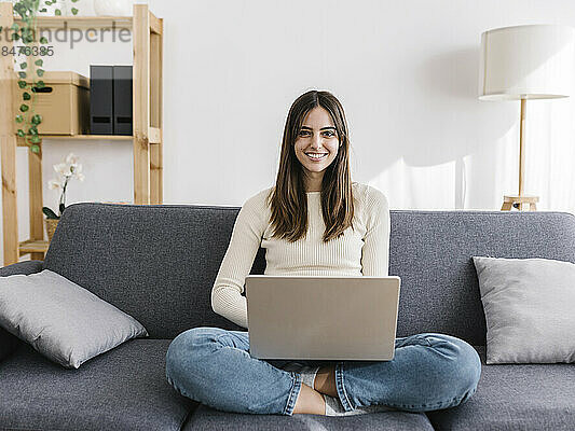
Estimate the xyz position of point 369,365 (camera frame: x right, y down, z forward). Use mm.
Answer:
(200, 367, 1742)

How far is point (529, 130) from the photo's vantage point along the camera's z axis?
136 inches

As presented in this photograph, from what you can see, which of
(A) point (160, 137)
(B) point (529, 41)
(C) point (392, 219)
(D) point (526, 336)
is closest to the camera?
(D) point (526, 336)

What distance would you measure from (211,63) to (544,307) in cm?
211

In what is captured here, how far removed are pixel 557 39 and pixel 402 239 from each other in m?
1.30

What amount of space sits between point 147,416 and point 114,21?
2175 mm

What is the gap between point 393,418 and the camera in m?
1.66

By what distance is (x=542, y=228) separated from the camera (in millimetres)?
2332

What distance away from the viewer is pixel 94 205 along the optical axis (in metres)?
2.44

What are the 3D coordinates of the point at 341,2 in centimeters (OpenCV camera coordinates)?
(26, -103, 345)

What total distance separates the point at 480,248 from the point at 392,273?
0.98 ft

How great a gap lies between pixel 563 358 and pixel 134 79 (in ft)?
7.14

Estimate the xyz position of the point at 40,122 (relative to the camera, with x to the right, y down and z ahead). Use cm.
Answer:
(-113, -43, 328)

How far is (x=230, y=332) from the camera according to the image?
75.3 inches

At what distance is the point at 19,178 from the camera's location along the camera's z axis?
11.8 ft

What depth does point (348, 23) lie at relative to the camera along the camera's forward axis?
11.3 ft

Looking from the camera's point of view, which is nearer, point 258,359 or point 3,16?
point 258,359

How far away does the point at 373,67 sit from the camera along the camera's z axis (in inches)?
137

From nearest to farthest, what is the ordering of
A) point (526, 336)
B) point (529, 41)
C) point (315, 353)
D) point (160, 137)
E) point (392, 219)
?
point (315, 353)
point (526, 336)
point (392, 219)
point (529, 41)
point (160, 137)

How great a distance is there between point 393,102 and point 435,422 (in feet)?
6.71

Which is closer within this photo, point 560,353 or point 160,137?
point 560,353

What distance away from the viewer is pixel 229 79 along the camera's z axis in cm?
352

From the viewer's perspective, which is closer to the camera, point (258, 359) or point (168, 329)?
point (258, 359)
